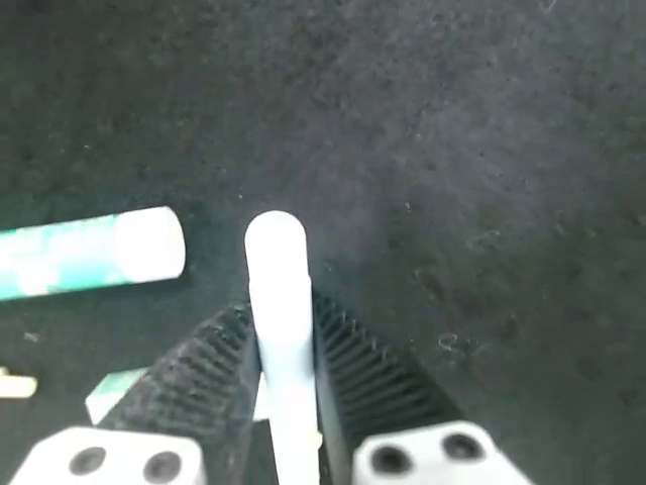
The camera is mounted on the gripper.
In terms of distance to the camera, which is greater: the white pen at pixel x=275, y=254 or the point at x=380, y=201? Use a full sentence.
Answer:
Of the pair the white pen at pixel x=275, y=254 and the point at x=380, y=201, the one farther out is the point at x=380, y=201.
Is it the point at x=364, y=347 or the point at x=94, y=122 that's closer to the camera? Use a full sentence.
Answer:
The nearer to the camera, of the point at x=364, y=347 and the point at x=94, y=122, is the point at x=364, y=347.
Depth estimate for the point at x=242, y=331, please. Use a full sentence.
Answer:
The camera is separated from the point at x=242, y=331 by 4.4 inches.
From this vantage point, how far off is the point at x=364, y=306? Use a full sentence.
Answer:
The estimated depth of the point at x=364, y=306 from the camera is 5.8 inches.
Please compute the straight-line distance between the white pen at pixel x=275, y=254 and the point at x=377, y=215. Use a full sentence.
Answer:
The 3D distance between the white pen at pixel x=275, y=254 and the point at x=377, y=215 comes to 1.7 inches.
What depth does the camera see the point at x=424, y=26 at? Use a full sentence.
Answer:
The camera sees the point at x=424, y=26 at a depth of 5.1 inches.
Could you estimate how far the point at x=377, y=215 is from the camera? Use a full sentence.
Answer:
The point at x=377, y=215 sits 5.6 inches from the camera.
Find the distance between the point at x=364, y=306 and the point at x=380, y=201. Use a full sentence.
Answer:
A straight line from the point at x=364, y=306 to the point at x=380, y=201 would be 1.4 inches long.
